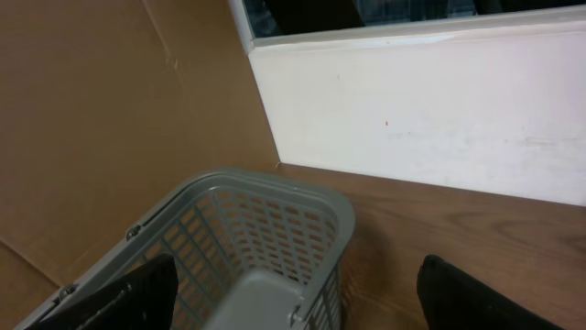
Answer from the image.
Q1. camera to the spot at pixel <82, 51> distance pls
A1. Approximately 45.0 centimetres.

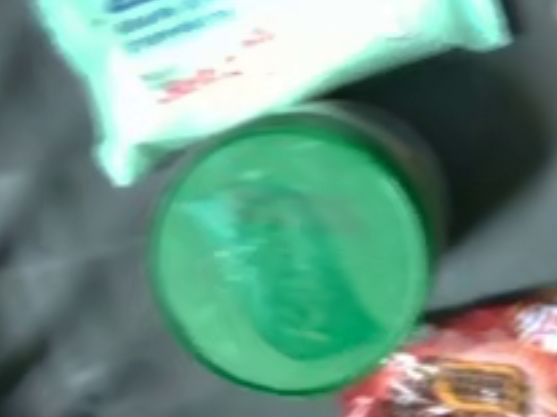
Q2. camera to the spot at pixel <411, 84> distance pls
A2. Approximately 26.8 centimetres.

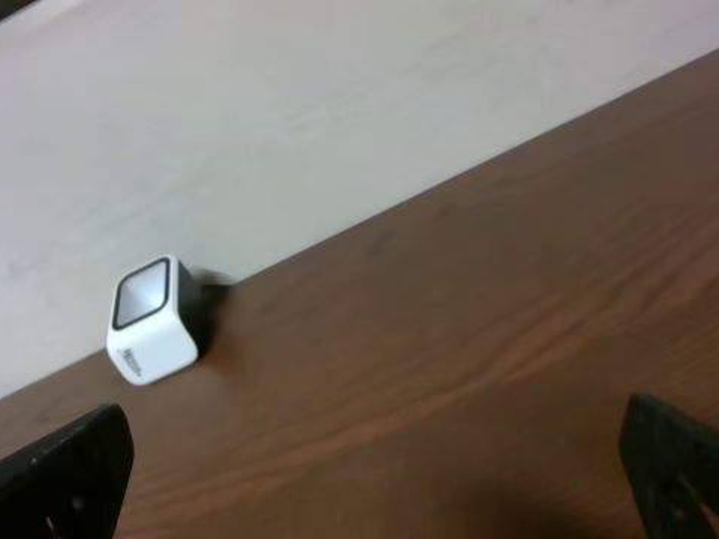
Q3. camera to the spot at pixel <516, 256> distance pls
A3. Approximately 41.9 centimetres.

